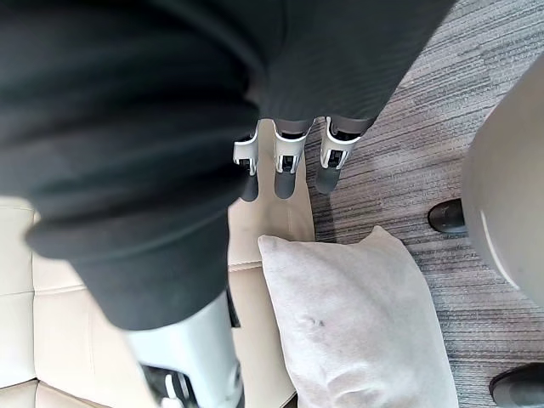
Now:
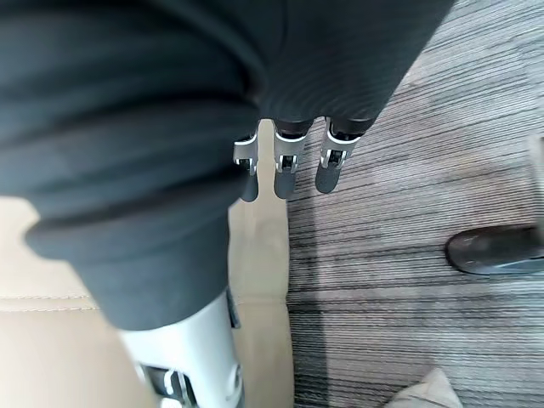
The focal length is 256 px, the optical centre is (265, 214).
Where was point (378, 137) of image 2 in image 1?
[375, 132]
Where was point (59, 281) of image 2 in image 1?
hidden
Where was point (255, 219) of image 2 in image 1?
[290, 208]
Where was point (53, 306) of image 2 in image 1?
hidden
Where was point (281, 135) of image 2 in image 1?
on the gripper
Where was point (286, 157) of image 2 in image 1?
on the gripper
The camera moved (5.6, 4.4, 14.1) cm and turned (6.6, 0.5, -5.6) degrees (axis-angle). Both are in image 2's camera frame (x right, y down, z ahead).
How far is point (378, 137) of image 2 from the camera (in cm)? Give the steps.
Match in image 1: (375, 132)
Lens distortion: small
Corrected for the turn = (375, 132) rotated by (-6.6, -0.5, 5.6) degrees = (375, 174)
Disparity in y = 174 - 137 = 37 px
Pixels from centre = 174 - 214 = -40 px
Depth = (focal length · move down - pixels from centre · move ahead) / disparity = (256 · 4.4 - (-40) · 14.1) / 37 = (1126.4 - (-564)) / 37 = 1690.4 / 37 = 45.7 cm
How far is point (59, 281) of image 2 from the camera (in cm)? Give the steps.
Match in image 1: hidden, so can't triangulate
Depth ≈ 16.5 cm
